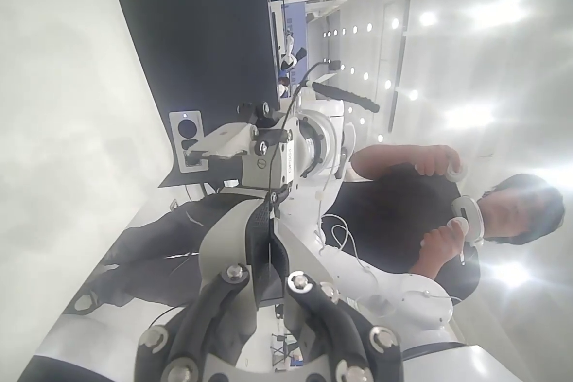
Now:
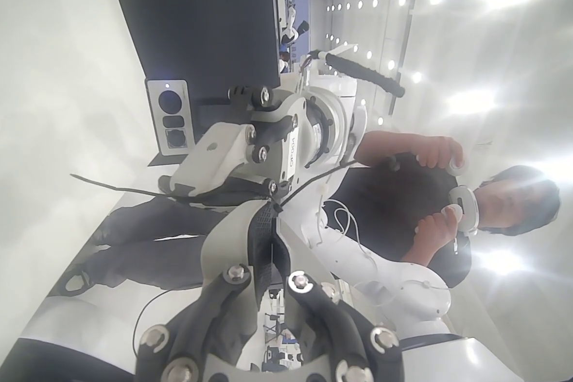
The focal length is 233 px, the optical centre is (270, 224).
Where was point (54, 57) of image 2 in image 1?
[77, 91]
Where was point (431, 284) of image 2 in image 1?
[432, 293]
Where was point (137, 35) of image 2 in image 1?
[148, 68]
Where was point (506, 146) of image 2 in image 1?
[507, 157]
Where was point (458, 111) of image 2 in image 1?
[456, 125]
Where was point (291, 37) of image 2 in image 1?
[290, 63]
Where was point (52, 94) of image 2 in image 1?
[75, 124]
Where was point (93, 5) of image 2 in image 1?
[110, 44]
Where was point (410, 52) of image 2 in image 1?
[406, 72]
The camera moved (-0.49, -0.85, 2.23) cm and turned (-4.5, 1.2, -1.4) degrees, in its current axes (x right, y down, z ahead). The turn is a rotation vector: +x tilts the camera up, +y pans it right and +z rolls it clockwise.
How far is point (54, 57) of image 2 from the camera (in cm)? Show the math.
In image 1: (77, 91)
Lens distortion: too large to triangulate
Estimated depth ≈ 24.3 cm
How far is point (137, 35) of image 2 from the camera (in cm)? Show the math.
In image 1: (148, 68)
Lens distortion: too large to triangulate
Estimated depth ≈ 55.4 cm
